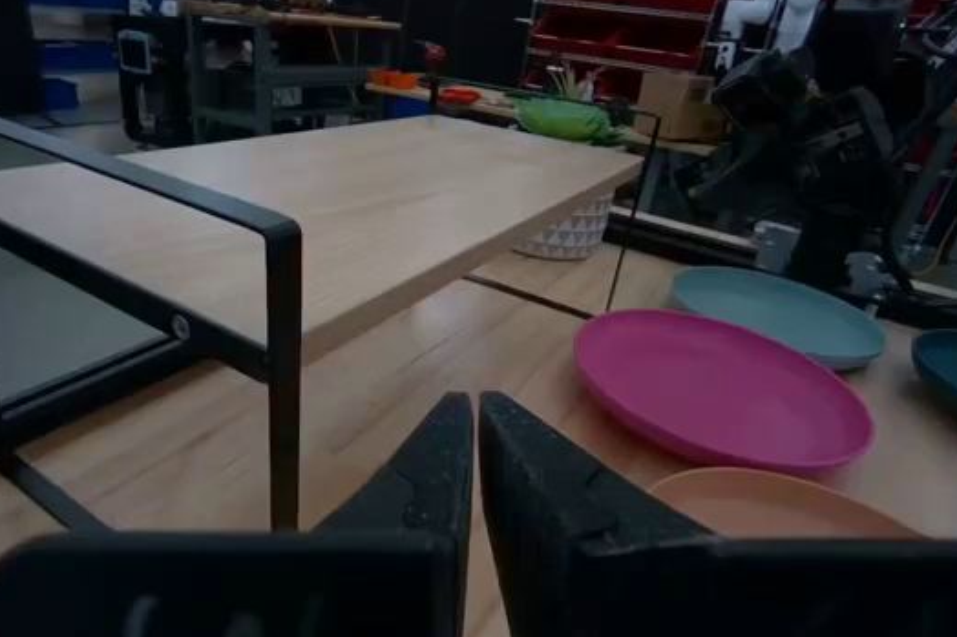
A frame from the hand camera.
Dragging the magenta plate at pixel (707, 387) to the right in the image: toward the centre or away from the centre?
away from the centre

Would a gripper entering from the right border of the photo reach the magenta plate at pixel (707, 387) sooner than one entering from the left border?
yes

